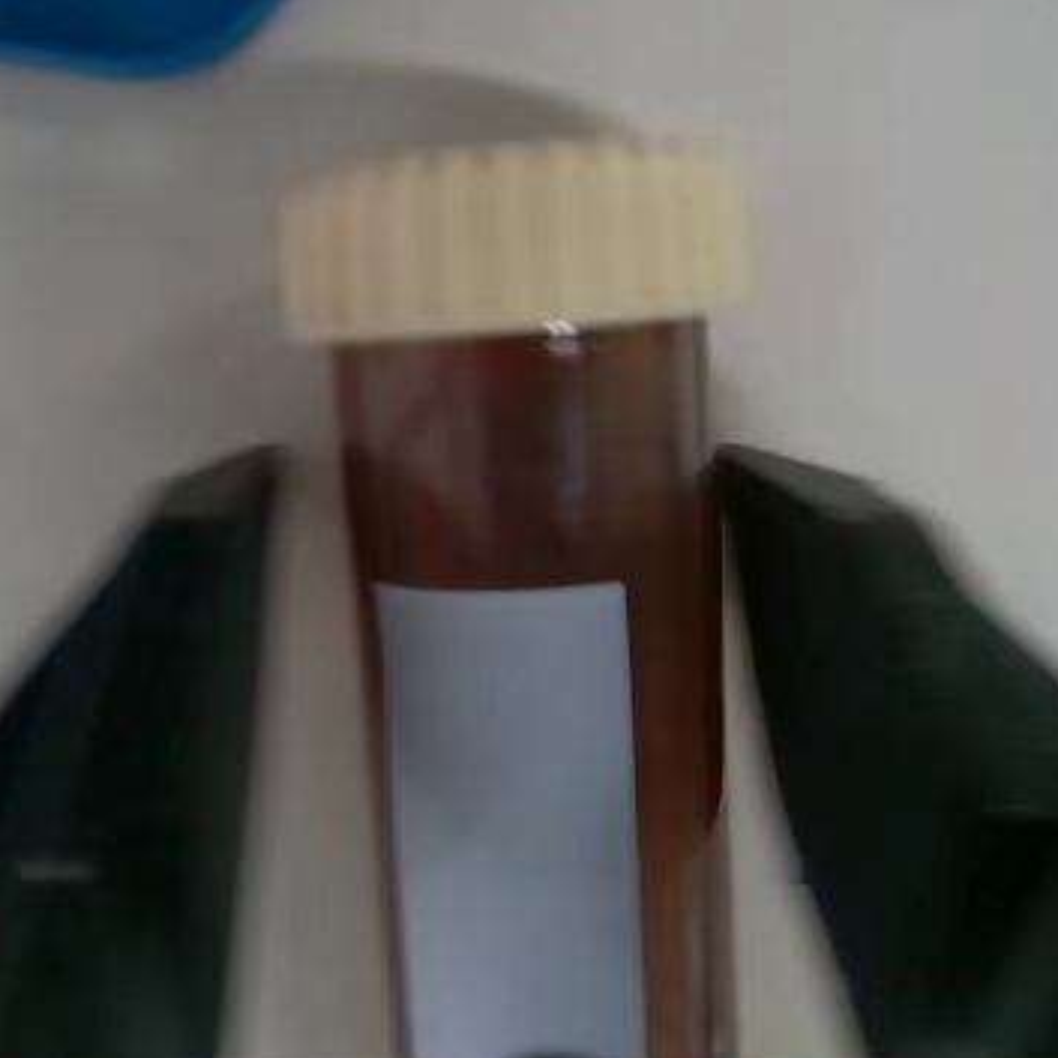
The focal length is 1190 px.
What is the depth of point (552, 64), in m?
0.104
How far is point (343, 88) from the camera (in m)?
0.105
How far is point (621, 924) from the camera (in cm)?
8.6
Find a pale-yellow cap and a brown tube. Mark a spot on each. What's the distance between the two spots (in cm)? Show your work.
Pale-yellow cap: pixel (514, 238), depth: about 8.1 cm
Brown tube: pixel (531, 696), depth: about 8.5 cm
Offset in the image plane: about 3.2 cm
Depth offset = 8.5 - 8.1 = 0.4 cm
Distance = sqrt(offset in the image plane^2 + depth offset^2) = sqrt(3.2^2 + 0.4^2) = 3.2 cm
